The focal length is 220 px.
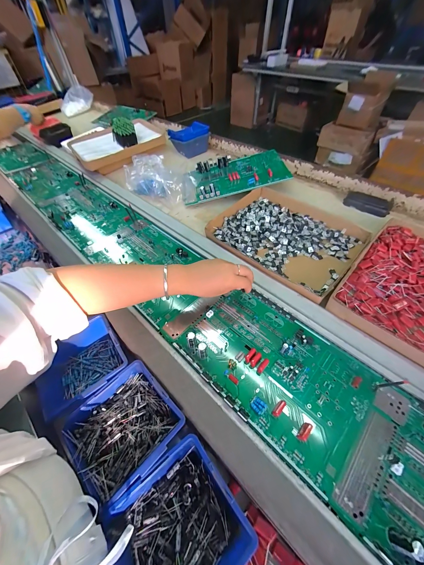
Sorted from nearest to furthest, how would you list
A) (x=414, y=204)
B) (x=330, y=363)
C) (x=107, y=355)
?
(x=330, y=363)
(x=107, y=355)
(x=414, y=204)

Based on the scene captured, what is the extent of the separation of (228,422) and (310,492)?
110 mm

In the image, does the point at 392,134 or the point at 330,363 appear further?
the point at 392,134

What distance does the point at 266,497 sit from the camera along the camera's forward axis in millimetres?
238

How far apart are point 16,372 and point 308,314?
42.8 cm

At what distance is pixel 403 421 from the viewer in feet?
0.95

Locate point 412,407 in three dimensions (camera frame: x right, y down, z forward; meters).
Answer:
(0.277, 0.173, 0.300)

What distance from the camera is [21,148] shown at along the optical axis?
1040mm

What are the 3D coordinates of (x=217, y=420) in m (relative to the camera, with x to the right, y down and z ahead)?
(0.007, 0.182, 0.286)

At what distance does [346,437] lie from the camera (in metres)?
0.28

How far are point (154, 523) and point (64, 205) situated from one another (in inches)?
30.03

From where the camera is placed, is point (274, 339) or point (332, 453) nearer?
point (332, 453)

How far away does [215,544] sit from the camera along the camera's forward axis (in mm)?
237

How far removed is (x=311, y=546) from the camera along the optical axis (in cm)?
21.3

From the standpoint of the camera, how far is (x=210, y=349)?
14.13 inches

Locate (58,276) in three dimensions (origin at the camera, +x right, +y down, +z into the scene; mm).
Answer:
(-217, -9, 307)

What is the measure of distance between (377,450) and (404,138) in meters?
2.65

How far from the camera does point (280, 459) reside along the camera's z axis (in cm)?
26.4

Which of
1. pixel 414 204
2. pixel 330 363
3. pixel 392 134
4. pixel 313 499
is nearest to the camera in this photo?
pixel 313 499

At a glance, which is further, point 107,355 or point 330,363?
point 107,355

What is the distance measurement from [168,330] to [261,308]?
0.17 metres

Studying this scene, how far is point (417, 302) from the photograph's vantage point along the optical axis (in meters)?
0.39

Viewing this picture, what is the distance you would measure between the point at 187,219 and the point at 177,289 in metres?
0.34
